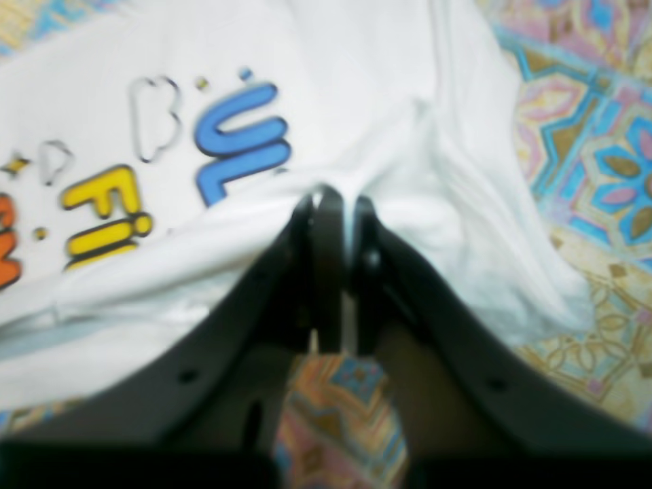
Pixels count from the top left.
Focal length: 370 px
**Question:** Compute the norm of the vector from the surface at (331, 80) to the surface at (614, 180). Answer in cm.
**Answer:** about 18.3cm

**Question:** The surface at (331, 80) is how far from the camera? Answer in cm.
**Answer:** about 25.5cm

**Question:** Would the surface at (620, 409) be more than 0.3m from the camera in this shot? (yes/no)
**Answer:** no

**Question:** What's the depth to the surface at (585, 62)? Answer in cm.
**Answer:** about 21.1cm

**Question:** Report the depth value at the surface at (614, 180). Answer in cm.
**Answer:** about 20.0cm

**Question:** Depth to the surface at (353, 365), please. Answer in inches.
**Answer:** about 9.0in

